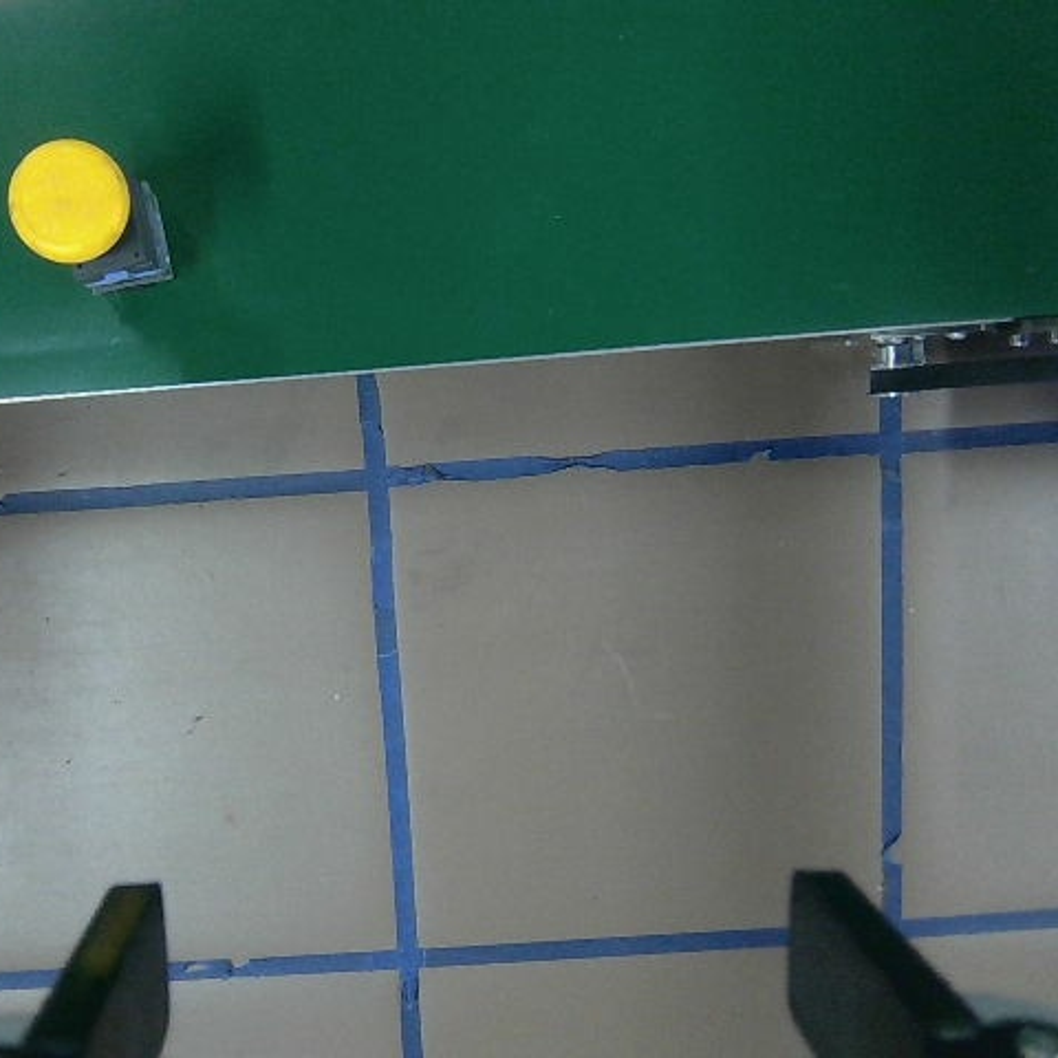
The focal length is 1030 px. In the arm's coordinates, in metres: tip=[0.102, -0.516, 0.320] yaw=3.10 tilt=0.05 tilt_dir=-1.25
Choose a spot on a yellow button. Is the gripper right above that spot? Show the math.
Yellow button: at (69, 192)
Going straight down, the gripper lands at: (435, 606)
Offset right in the picture ≈ -0.123 m
Offset up in the picture ≈ 0.163 m
Picture right, in the arm's axes = (cos(yaw), sin(yaw)) = (cos(3.10), sin(3.10)) = (-0.999, 0.042)
Picture up, in the arm's axes = (-sin(yaw), cos(yaw)) = (-0.042, -0.999)
Move = offset right × picture right + offset up × picture up = -0.123 × (-0.999, 0.042) + 0.163 × (-0.042, -0.999) = (0.116, -0.168) m
New position = tip + move = (0.102, -0.516) + (0.116, -0.168) = (0.218, -0.684) m
Distance to move = √(0.116² + (-0.168)²) = 0.204 m
Lined up (within 0.02 m)? 0.204 ≥ 0.02, so no
